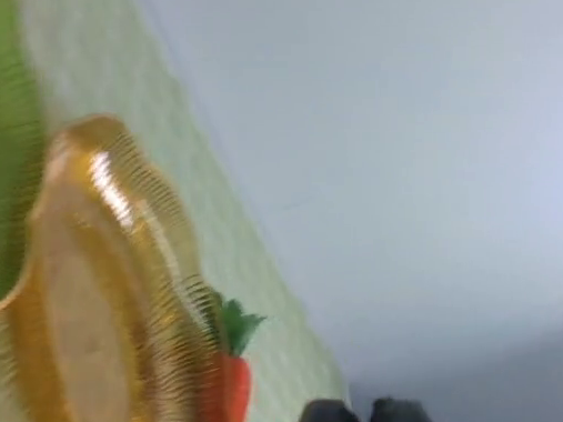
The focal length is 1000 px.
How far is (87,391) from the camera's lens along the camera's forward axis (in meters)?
0.532

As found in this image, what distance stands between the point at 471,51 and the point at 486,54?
0.016m

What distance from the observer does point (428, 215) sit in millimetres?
1062

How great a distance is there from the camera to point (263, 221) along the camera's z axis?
1055 mm

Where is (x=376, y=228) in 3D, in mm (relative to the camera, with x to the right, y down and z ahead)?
(103, 19, 1073)

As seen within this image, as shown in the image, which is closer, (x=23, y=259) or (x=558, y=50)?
(x=23, y=259)

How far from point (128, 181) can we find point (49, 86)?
0.075 metres

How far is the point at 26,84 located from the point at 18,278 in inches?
4.80

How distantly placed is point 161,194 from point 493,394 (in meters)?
0.711

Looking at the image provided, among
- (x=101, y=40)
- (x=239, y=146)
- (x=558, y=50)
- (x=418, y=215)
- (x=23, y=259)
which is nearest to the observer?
(x=23, y=259)

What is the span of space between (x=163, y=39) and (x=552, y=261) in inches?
20.32

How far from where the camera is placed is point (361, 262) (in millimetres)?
1110

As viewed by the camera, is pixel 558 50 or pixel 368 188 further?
pixel 368 188

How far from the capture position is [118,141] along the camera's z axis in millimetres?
636

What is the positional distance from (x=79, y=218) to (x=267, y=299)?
470 mm

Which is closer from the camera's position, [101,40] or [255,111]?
[101,40]

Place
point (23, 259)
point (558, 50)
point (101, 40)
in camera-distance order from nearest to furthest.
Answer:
point (23, 259)
point (101, 40)
point (558, 50)

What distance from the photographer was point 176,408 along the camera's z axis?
630mm

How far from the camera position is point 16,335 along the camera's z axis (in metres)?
0.479

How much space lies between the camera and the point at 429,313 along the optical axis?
3.868ft

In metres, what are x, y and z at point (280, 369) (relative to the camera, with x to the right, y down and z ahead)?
(-0.001, 0.160, 1.014)

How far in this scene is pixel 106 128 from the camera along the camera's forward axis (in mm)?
623

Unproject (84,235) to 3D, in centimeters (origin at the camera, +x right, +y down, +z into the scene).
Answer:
(-11.3, 1.5, 58.9)
